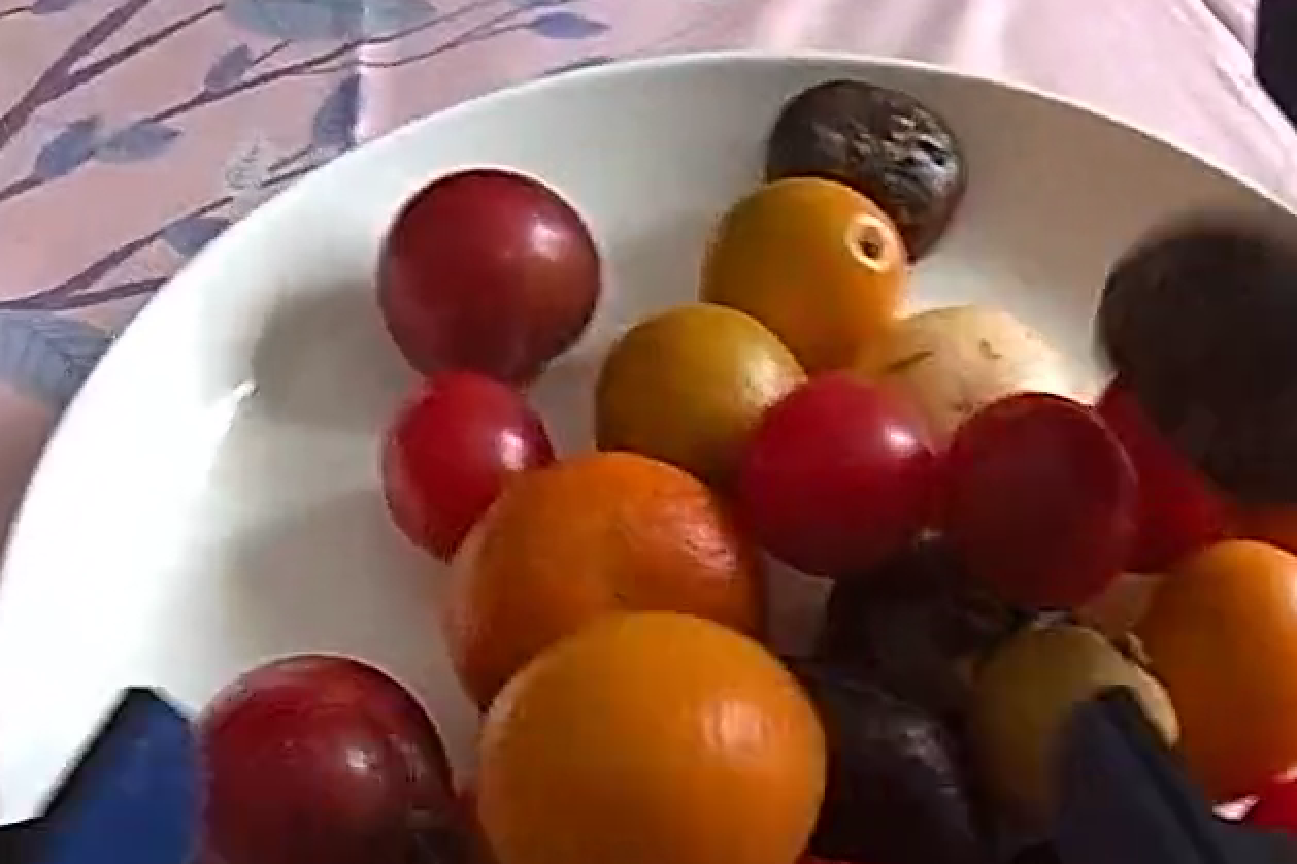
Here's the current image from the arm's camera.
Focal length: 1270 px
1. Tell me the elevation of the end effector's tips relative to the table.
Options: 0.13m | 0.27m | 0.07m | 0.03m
0.07m
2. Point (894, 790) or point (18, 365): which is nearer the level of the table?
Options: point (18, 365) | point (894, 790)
point (18, 365)
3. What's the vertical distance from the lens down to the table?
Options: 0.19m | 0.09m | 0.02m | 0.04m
0.19m
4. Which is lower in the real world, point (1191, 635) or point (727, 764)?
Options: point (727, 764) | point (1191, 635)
point (1191, 635)
